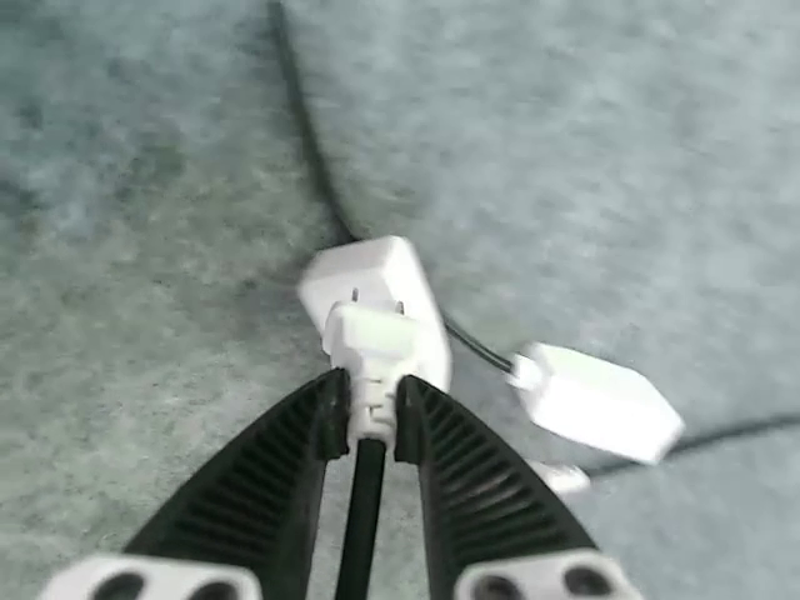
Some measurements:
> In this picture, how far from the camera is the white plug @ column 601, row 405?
18.8 centimetres
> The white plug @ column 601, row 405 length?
6.4 centimetres
